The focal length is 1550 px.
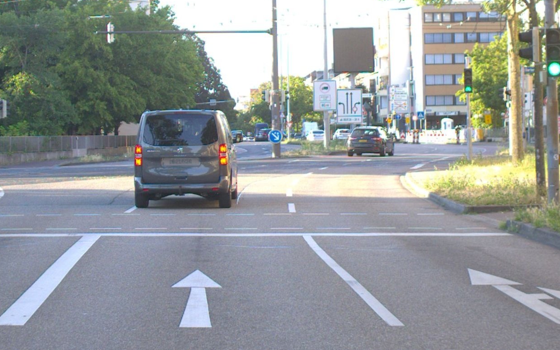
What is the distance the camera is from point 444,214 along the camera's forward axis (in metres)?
28.2

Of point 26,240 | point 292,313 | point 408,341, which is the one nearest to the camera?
point 408,341

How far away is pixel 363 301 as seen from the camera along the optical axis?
1409cm

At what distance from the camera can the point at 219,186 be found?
28767 millimetres

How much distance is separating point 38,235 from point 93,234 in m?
0.80

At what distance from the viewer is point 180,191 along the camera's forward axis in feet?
94.2

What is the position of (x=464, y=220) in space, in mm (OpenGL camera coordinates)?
(3180, -775, -26880)

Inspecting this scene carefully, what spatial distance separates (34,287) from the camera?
15085 mm

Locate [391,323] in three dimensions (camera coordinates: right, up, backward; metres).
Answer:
(0.89, -1.19, -12.50)

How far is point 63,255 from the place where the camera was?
18845mm

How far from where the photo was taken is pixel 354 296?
1450 cm

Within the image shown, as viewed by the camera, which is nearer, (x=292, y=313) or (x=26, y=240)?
(x=292, y=313)

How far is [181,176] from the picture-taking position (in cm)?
2879

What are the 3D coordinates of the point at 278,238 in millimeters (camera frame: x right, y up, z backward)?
(-22, -883, -21848)

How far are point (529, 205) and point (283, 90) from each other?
44.1 meters

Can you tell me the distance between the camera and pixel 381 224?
25.5 meters

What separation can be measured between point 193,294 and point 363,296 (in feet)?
5.27

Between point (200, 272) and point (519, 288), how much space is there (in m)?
3.57

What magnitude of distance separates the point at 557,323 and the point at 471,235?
10338 mm

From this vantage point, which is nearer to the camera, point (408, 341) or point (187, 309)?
point (408, 341)

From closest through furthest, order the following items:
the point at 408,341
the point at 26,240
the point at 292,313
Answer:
the point at 408,341
the point at 292,313
the point at 26,240

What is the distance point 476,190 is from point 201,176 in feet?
22.8
